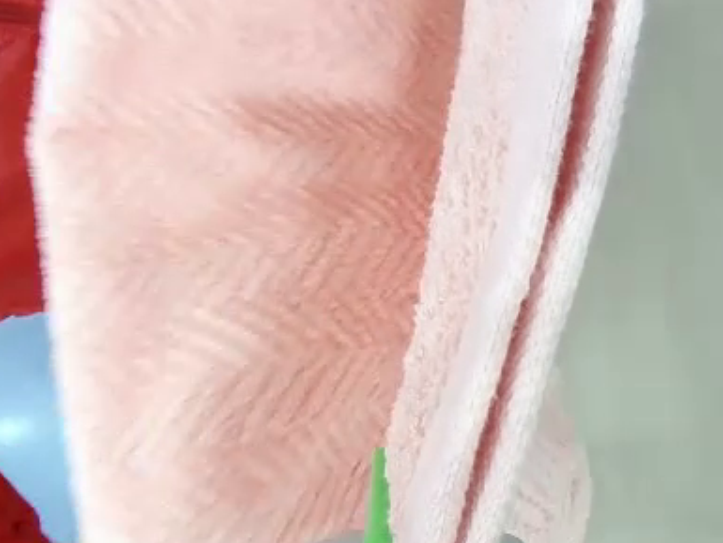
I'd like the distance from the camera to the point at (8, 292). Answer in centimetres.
Roughly 40.0 centimetres from the viewpoint.
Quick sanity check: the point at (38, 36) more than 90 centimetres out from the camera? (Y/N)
N.
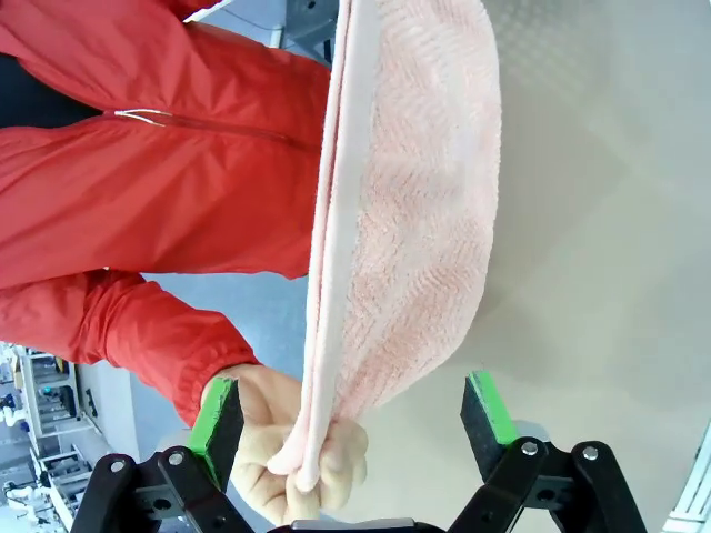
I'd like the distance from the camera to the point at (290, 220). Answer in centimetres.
Roughly 58.3 centimetres from the viewpoint.
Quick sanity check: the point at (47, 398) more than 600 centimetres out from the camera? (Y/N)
N.
